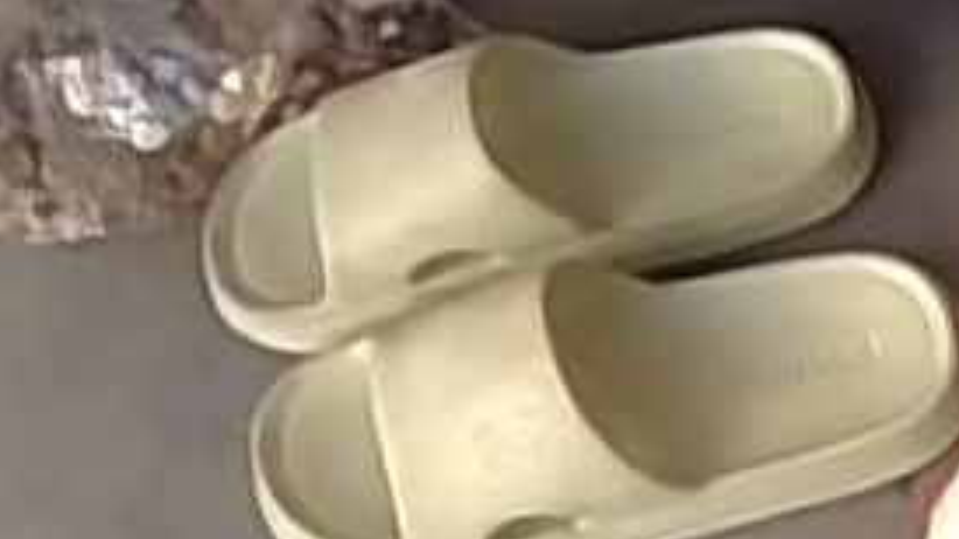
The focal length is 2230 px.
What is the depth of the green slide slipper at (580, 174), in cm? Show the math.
Edges: (199, 252), (870, 96)
True size across the view: about 26.7 cm
Size in the image = sqrt((870 - 199)^2 + (252 - 96)^2) = 689 px
Depth = focal length * true size / size in the image = 2230 * 26.7 / 689 = 86.4 cm
